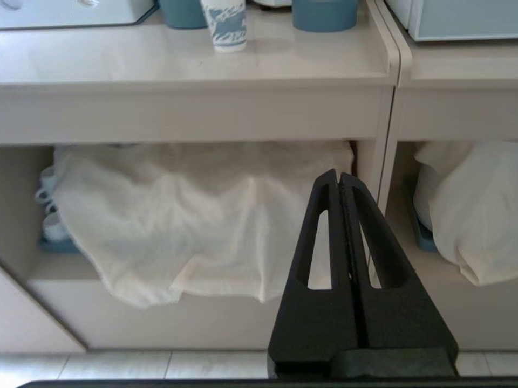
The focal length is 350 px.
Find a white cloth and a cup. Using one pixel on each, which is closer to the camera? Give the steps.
White cloth: pixel (184, 212), depth ≈ 77.9 cm
Cup: pixel (232, 34), depth ≈ 53.0 cm
Compare the depths: 53.0 < 77.9
Closer to the camera: cup
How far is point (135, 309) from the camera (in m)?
0.904
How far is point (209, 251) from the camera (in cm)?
81.9
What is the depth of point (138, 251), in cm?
83.1
